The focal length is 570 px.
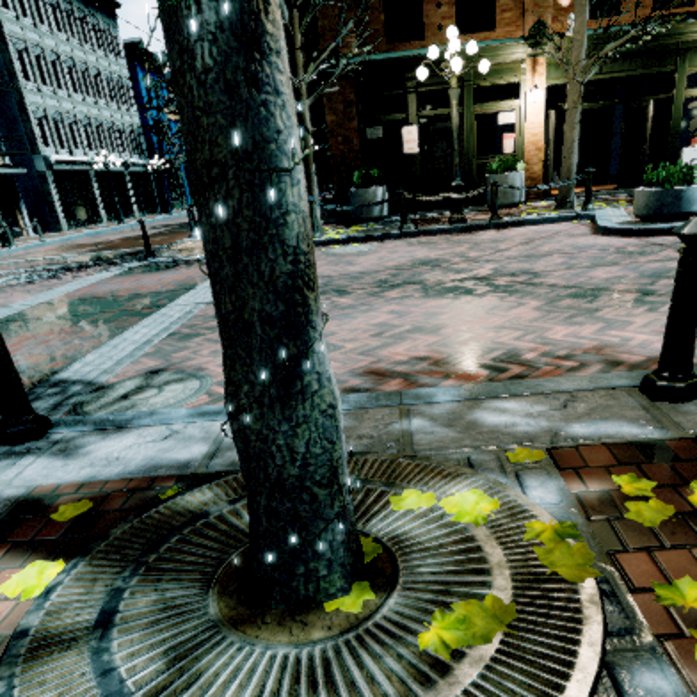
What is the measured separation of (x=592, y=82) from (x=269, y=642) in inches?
737

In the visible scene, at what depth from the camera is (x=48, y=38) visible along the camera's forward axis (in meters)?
34.4

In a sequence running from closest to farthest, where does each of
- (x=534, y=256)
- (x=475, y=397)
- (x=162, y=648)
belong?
(x=162, y=648)
(x=475, y=397)
(x=534, y=256)

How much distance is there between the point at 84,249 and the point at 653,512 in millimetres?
20658

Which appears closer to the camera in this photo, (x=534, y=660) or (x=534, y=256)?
(x=534, y=660)

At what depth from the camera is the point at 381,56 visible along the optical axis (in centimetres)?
1595

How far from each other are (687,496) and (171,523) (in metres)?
2.03

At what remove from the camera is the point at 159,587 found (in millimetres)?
1862

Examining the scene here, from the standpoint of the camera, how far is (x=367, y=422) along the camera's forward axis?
3.07 metres

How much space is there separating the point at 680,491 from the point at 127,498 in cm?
237

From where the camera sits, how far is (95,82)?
39449 millimetres

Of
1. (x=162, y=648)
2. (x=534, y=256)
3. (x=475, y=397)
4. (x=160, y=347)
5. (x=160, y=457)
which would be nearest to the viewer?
(x=162, y=648)

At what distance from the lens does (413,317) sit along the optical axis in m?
5.88

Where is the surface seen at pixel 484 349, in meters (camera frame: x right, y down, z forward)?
(1.10, 0.04, 4.59)

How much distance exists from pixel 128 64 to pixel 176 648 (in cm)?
5019

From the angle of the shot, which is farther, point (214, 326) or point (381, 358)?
point (214, 326)

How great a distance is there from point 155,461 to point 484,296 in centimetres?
454

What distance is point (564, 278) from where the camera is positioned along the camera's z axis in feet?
22.8

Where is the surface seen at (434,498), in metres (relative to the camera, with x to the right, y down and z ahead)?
(0.35, 0.61, 2.22)

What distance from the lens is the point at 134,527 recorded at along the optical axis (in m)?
2.26

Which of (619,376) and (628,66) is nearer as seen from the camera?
(619,376)

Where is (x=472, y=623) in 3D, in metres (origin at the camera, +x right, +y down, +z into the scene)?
(0.36, 0.80, 1.53)

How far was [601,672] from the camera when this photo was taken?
133 centimetres
